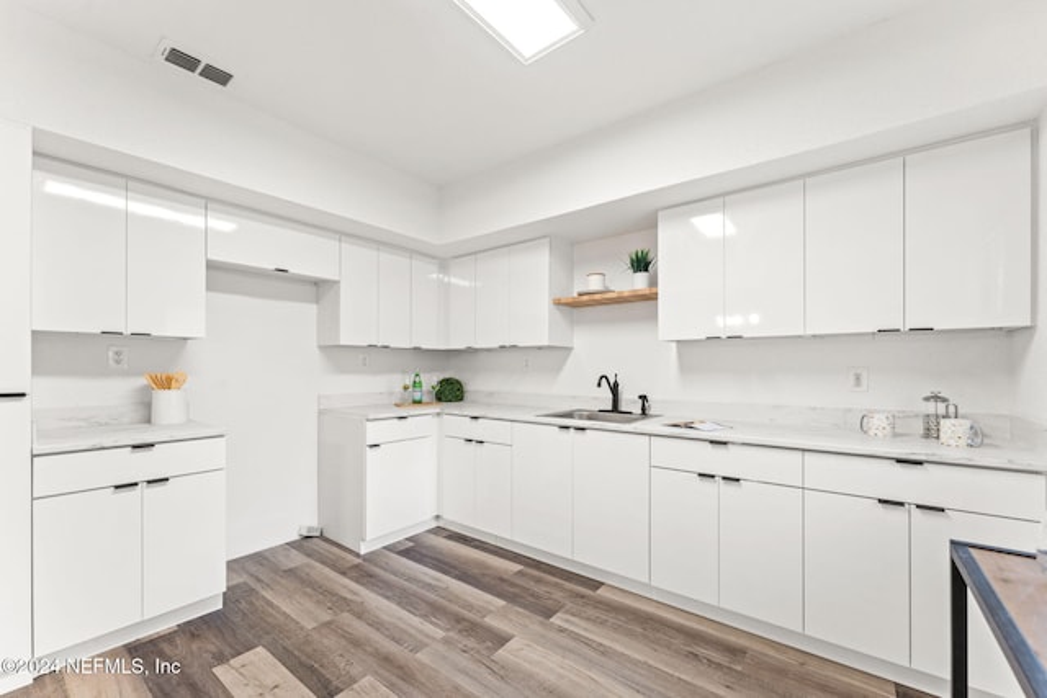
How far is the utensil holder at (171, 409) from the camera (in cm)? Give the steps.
Edge pixels: (150, 407), (187, 407)
Actual size ≈ 20.6 cm
Apparent size = 187 - 150 = 37 px
Focal length ≈ 460 px
Distance = focal length · actual size / apparent size = 460 · 20.6 / 37 = 256.1 cm
